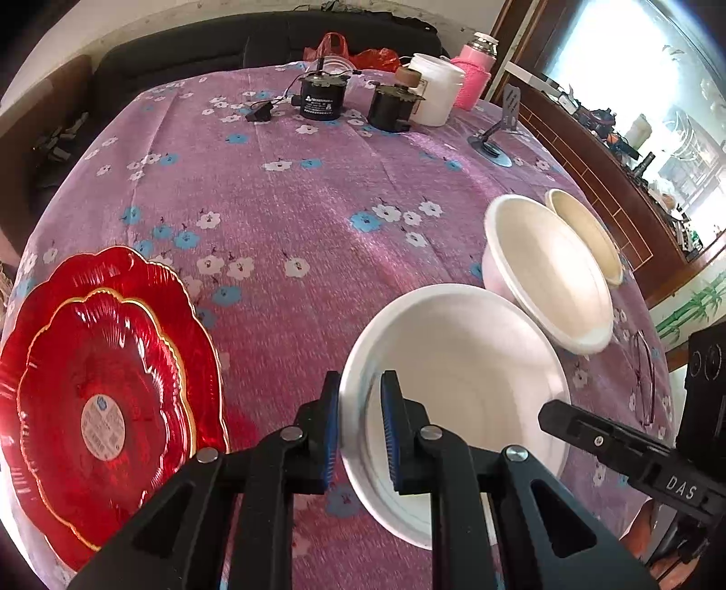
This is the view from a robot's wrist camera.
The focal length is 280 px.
The white tub at (436, 89) is how far from the cream bowl at (586, 236)?
(A) 149 mm
(B) 75 mm
(C) 600 mm
(D) 299 mm
Answer: (D)
How far from the camera would you say the worktop at (291, 218) is?
(A) 215 mm
(B) 322 mm
Answer: (A)
What's the depth to the point at (355, 95)?
(A) 656 mm
(B) 1174 mm
(C) 367 mm
Answer: (C)
Check which of the small white bowl at (458, 363) and the cream bowl at (586, 236) is farther from the camera.
(A) the cream bowl
(B) the small white bowl
Answer: (A)
Distance of the white tub at (436, 89) from camera < 580 mm?
(A) No
(B) Yes
Answer: (B)
How far into the scene is the point at (261, 295), counting from the camera?
(A) 179 mm
(B) 278 mm
Answer: (A)
Which of the large white bowl at (549, 277) and the point at (374, 121) is at the front, depth-wise?
(A) the point at (374, 121)
(B) the large white bowl at (549, 277)
Answer: (B)
